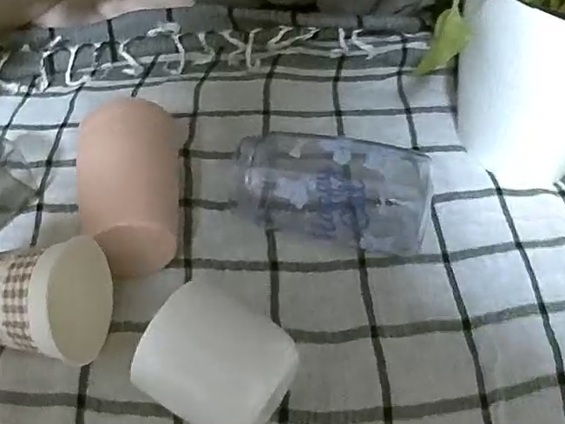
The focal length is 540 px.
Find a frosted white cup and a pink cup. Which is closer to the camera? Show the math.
Frosted white cup: at (211, 358), depth ≈ 24.4 cm
Pink cup: at (129, 138), depth ≈ 33.2 cm
Depths: 24.4 < 33.2
Answer: frosted white cup
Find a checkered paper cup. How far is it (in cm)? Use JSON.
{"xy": [42, 299], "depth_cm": 25.8}
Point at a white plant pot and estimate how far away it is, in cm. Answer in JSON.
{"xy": [544, 80], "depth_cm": 29.8}
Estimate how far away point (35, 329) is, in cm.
26.4
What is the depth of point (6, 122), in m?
0.459
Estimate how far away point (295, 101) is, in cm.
45.1
